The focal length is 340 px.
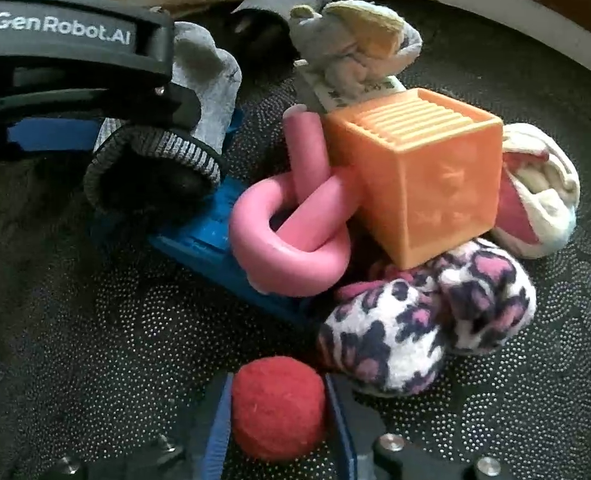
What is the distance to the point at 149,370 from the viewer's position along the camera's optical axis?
140 mm

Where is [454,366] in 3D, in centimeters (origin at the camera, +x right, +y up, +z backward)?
(7.2, -5.4, -13.0)

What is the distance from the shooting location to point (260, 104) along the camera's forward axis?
208 millimetres

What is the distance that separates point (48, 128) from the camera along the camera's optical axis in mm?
126

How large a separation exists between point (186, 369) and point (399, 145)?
12.8 cm

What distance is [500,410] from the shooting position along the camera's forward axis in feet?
0.389

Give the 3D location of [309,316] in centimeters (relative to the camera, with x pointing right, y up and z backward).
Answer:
(0.6, -3.0, -13.1)

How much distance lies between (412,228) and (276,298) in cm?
5.9

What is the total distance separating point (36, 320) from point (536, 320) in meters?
0.285

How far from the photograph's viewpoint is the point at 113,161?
12.4 cm

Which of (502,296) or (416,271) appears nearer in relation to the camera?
(502,296)

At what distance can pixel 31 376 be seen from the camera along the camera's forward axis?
14.2cm

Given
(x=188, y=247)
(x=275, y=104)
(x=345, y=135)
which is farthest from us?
(x=275, y=104)

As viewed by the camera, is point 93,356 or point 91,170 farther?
point 93,356

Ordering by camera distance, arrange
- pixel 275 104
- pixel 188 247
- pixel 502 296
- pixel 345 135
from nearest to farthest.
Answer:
pixel 502 296 → pixel 345 135 → pixel 188 247 → pixel 275 104

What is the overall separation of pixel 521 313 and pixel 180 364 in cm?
14.7

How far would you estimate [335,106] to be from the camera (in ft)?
0.466

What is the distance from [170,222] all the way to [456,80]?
21.8 centimetres

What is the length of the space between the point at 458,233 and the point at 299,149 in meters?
0.071

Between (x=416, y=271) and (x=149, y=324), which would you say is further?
(x=149, y=324)

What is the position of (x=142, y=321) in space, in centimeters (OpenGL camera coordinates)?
(-7.7, -3.9, -15.2)

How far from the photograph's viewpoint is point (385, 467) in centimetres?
6.4

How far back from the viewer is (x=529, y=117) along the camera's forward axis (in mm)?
192
